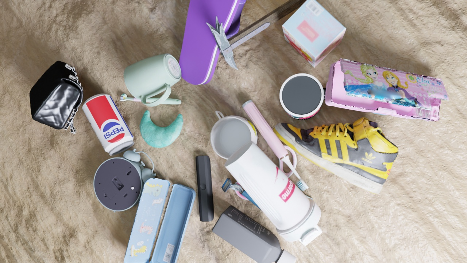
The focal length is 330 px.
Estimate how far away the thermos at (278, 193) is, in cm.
64.7
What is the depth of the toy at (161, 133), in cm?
77.1
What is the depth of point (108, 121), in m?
0.742
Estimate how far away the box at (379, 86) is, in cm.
60.5
